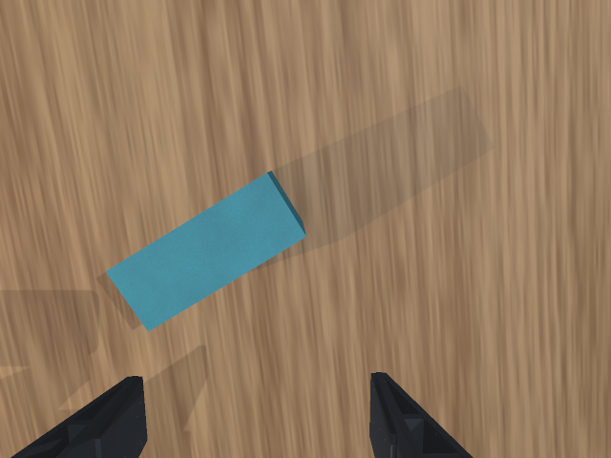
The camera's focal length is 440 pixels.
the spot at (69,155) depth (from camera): 26.7 cm.
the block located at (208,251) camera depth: 22.1 cm.
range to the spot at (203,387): 29.3 cm.
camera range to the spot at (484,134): 27.5 cm.
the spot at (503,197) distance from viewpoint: 28.1 cm.
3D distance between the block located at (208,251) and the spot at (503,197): 19.0 cm.
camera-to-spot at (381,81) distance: 26.8 cm.
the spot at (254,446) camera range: 30.1 cm.
